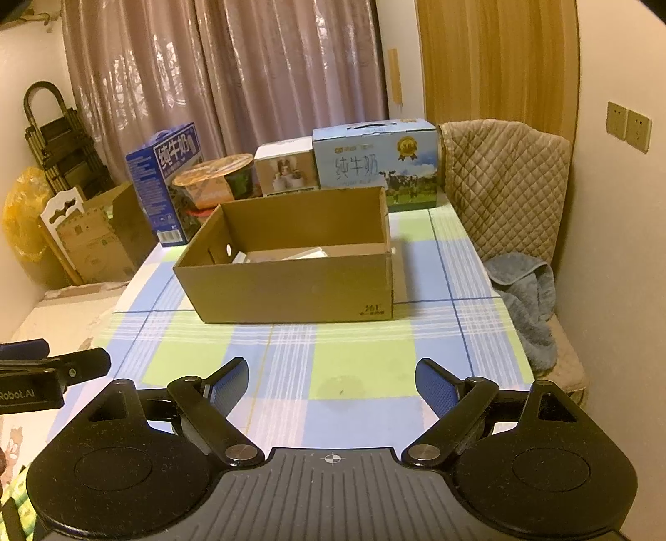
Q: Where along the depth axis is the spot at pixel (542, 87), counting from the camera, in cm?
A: About 58.0 cm.
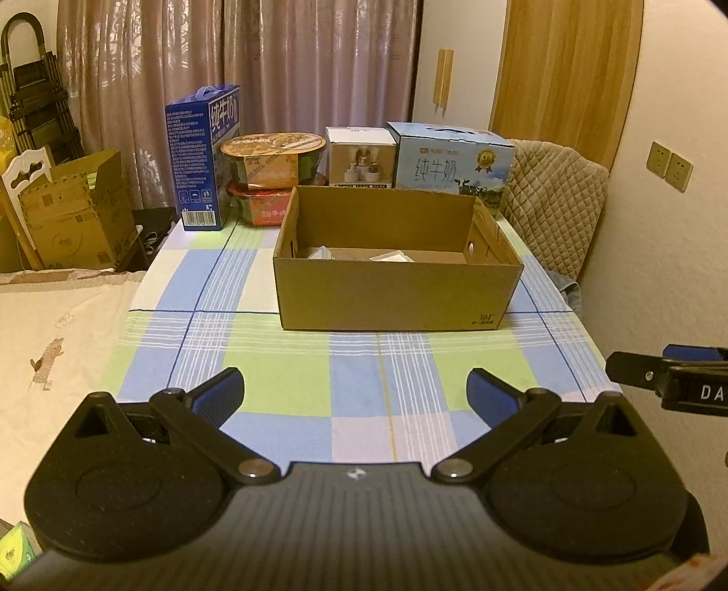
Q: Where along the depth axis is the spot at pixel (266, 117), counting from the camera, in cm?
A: About 141.4 cm.
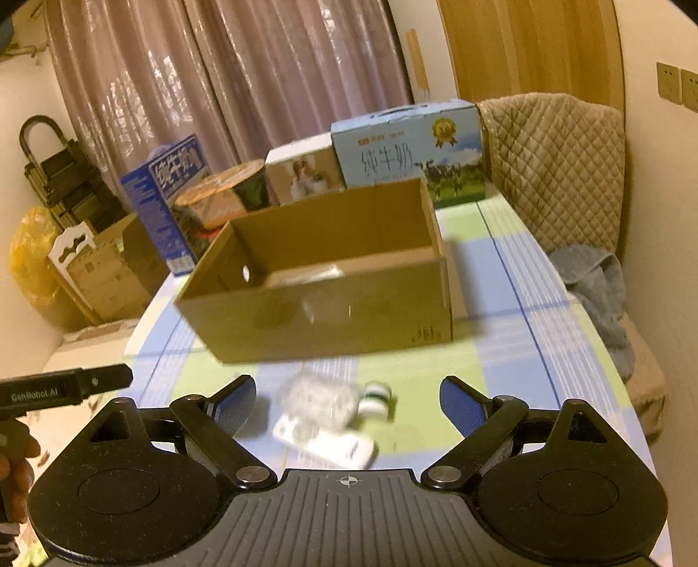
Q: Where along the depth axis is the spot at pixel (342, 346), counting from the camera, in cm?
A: About 40.1 cm.
